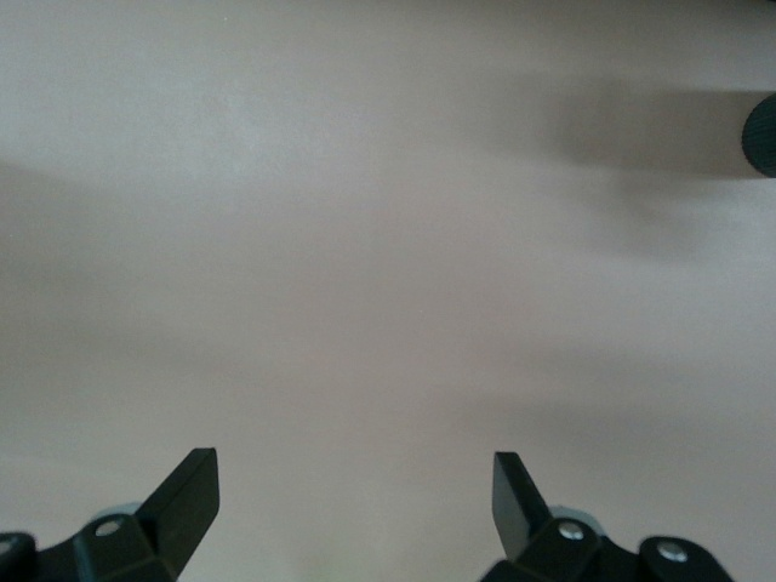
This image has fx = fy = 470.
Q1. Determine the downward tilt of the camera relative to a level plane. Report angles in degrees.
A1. 80 deg

